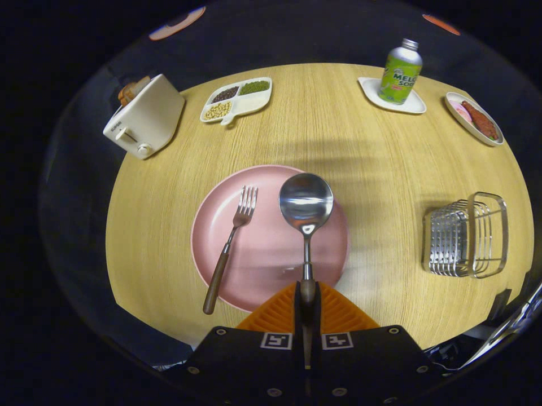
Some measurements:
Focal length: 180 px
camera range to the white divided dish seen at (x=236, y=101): 13.0 in
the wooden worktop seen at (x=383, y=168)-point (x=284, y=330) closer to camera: Point (x=284, y=330)
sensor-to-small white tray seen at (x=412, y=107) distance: 9.5 in
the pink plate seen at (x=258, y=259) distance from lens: 8.9 in
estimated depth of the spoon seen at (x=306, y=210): 5.8 in
